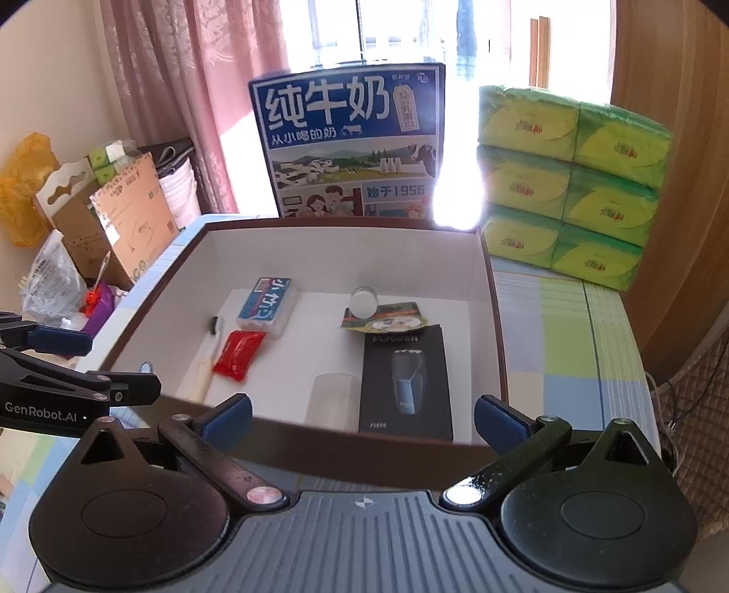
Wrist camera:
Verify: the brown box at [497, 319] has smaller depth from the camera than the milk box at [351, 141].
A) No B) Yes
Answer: B
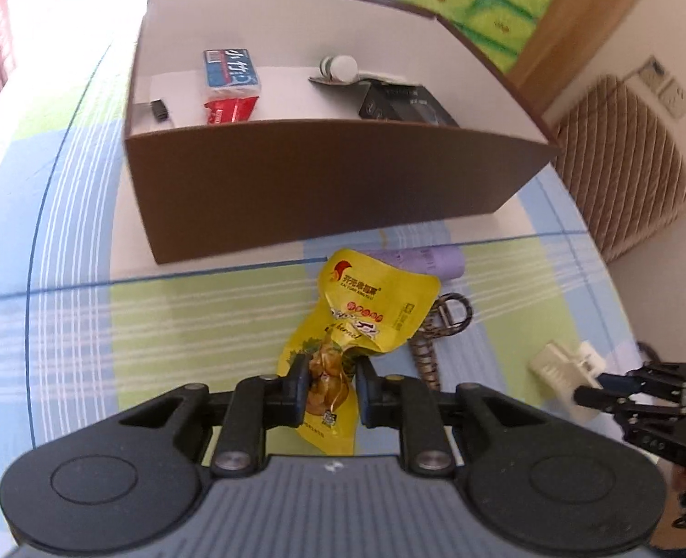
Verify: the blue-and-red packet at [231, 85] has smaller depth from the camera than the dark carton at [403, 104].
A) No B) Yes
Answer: B
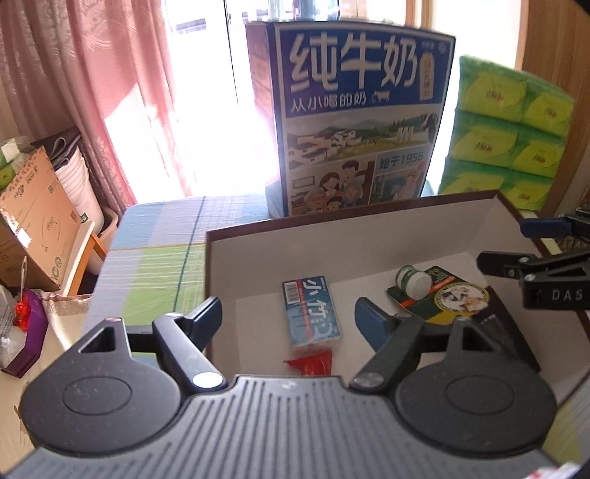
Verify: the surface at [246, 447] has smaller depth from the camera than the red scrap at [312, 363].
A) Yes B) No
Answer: A
